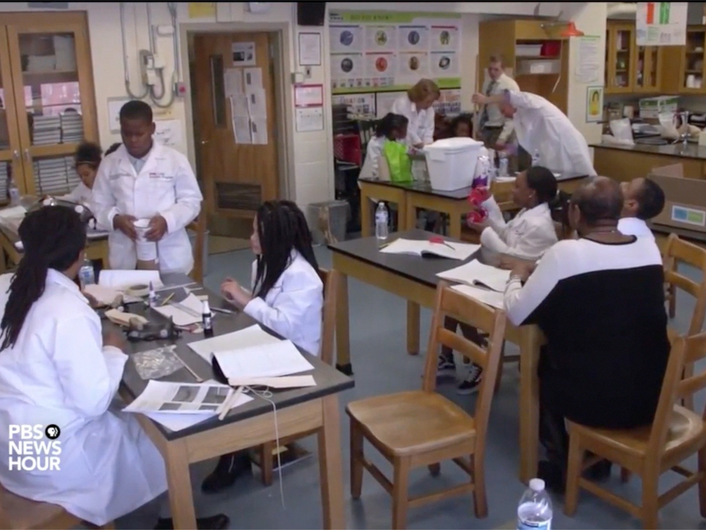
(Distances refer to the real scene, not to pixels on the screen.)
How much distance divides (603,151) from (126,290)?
15.0 feet

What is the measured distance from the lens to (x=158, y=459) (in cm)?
232

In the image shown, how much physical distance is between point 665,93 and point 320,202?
4977 millimetres

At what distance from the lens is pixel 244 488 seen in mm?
2807

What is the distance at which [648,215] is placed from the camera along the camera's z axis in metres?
3.30

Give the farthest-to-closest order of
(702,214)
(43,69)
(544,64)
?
(544,64) → (43,69) → (702,214)

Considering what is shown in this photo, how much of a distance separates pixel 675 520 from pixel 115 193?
2.70 metres

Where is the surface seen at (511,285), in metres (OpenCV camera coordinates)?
(0.55, 0.07, 2.65)

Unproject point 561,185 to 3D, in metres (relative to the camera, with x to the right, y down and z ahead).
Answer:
(1.35, -0.51, 4.95)

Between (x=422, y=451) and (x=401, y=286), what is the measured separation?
964 mm

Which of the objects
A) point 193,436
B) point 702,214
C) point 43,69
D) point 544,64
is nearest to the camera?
point 193,436

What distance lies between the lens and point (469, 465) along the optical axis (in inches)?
101

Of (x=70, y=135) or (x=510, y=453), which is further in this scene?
(x=70, y=135)

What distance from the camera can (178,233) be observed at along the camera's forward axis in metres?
3.65

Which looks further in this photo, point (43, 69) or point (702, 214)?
point (43, 69)

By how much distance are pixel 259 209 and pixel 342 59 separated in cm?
447

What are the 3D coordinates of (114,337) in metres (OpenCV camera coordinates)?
(-0.74, 0.23, 2.41)

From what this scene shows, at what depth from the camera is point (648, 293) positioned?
2351mm

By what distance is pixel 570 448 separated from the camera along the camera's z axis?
2.49 metres

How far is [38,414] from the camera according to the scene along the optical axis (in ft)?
6.64

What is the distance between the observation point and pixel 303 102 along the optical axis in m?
6.27

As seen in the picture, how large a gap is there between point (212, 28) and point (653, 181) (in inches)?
140
